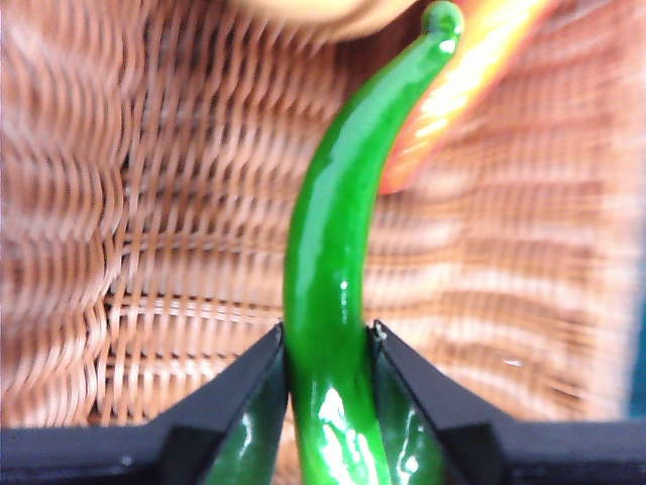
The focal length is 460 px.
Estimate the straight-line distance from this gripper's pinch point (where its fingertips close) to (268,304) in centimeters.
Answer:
4.8

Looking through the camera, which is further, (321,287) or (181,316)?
(181,316)

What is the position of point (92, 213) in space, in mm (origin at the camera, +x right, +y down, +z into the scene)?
(-75, -9, 145)

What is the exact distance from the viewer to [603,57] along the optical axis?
0.155 metres

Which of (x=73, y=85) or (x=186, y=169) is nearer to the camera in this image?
(x=73, y=85)

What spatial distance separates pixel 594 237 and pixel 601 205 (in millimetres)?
11

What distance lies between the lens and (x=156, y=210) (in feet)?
0.528

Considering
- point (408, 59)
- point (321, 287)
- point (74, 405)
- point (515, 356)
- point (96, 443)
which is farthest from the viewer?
point (515, 356)

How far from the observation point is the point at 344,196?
0.106m

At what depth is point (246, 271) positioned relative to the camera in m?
0.171

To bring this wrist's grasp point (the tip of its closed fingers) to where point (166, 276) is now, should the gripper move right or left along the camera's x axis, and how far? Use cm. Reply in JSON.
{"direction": "left", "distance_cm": 5.9}

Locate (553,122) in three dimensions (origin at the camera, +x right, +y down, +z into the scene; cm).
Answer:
(8.0, -4.3, 16.6)

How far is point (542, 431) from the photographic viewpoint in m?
0.069

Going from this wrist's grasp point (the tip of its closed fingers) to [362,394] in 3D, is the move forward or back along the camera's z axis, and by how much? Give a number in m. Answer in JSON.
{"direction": "back", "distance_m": 0.032}

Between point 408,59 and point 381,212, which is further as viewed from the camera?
point 381,212

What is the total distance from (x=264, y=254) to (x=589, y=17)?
0.141 meters

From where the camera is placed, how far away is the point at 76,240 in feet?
0.455

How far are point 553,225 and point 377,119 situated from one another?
0.288 feet

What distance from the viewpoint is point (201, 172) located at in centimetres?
16.5

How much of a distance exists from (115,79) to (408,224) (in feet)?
0.386

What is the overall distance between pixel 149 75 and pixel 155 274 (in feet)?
0.225

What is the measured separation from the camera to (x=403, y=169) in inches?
6.51

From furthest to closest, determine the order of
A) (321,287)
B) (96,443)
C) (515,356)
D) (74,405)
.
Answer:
(515,356), (74,405), (321,287), (96,443)

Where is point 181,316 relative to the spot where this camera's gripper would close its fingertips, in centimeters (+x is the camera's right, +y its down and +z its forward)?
(-5.4, 0.0, 3.3)

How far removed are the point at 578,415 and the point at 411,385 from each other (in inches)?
3.96

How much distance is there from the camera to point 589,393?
0.152 m

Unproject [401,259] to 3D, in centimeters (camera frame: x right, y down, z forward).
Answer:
(2.9, 0.7, 18.9)
